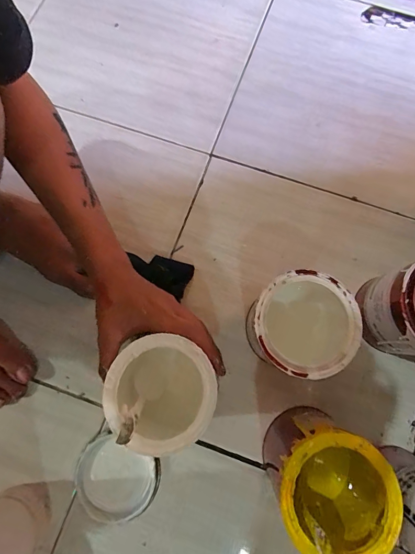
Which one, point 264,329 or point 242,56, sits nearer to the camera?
point 264,329

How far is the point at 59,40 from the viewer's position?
58.0 centimetres

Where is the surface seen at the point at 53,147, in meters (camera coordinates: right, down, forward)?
(-0.164, -0.140, 0.359)

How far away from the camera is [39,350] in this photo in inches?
19.29

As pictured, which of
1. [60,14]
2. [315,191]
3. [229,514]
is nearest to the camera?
[229,514]

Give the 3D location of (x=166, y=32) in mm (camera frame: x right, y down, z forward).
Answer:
(-73, -445, 579)

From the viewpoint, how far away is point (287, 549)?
434 millimetres

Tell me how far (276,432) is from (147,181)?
1.337 feet

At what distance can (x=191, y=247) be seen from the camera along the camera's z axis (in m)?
0.51

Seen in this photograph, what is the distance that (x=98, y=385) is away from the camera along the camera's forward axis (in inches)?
18.84

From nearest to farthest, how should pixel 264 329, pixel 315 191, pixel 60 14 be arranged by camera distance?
pixel 264 329 < pixel 315 191 < pixel 60 14

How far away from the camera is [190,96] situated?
560mm

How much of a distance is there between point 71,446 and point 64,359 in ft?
0.36

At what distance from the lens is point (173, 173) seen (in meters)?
0.54

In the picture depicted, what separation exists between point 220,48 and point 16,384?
619 millimetres

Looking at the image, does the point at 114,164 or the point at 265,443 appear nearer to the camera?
the point at 265,443

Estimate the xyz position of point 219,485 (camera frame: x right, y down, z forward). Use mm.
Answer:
(16, 262, 452)

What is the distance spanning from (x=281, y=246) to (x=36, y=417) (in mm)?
408

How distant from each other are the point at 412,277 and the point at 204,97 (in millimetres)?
437

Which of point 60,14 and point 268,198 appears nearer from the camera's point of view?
point 268,198

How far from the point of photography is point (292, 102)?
0.55m

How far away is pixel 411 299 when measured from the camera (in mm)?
344

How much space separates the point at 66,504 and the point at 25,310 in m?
0.25
